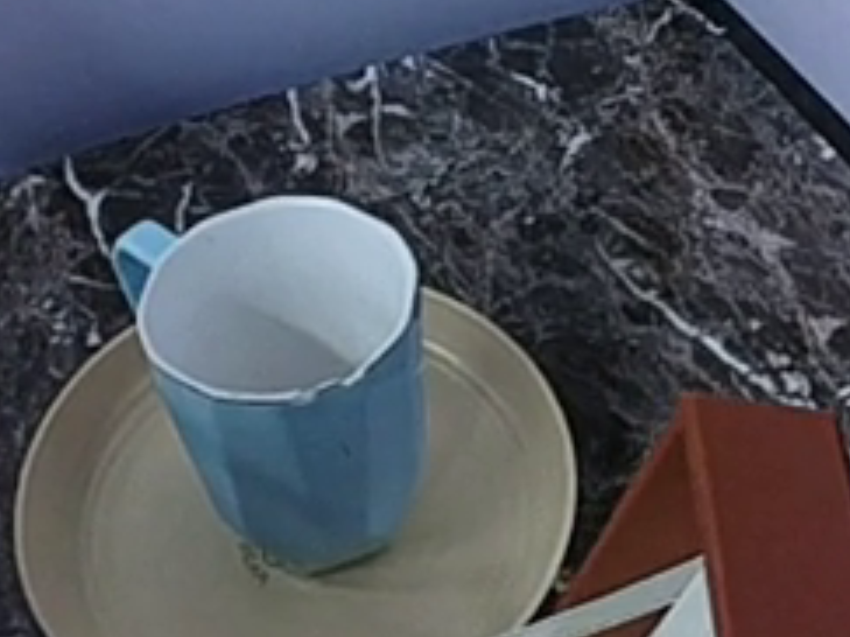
If the robot was trying to centre the beige plate @ (148, 603), did its aim overshoot to the right?

Yes.

Someone directly behind the camera, looking where it looks, wants to face the beige plate @ (148, 603). Should they turn right or left?

Left.

If the goal is to get the blue mug farther from the photo's vertical midline, should I tap its right or left side?

Right.

